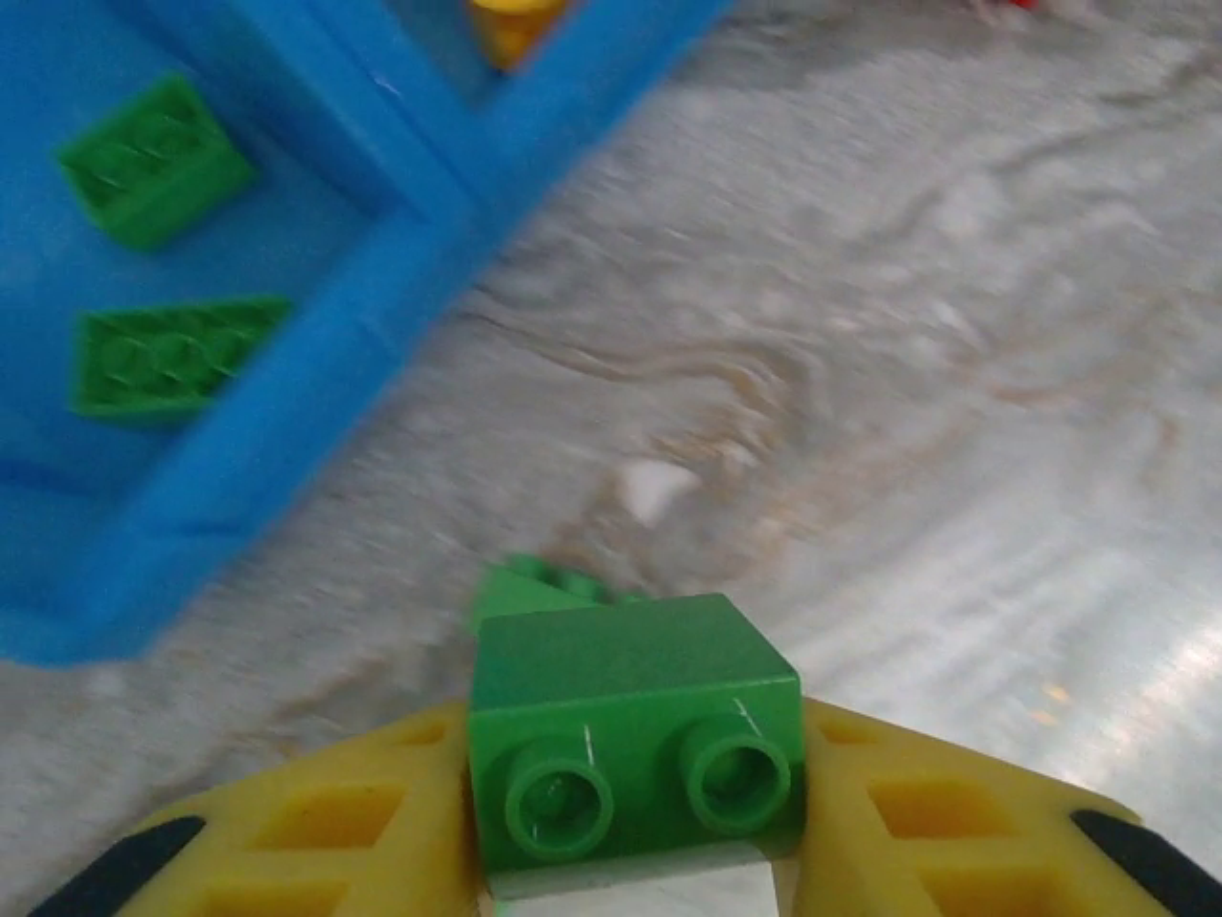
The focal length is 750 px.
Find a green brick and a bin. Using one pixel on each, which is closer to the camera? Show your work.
Green brick: pixel (631, 734), depth ≈ 7.0 cm
Bin: pixel (251, 440), depth ≈ 18.6 cm
Depths: 7.0 < 18.6
Answer: green brick
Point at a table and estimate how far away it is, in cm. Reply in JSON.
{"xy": [917, 383], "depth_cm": 22.5}
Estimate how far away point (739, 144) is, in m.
0.243
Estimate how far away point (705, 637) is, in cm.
8.2
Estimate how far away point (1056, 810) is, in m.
0.062
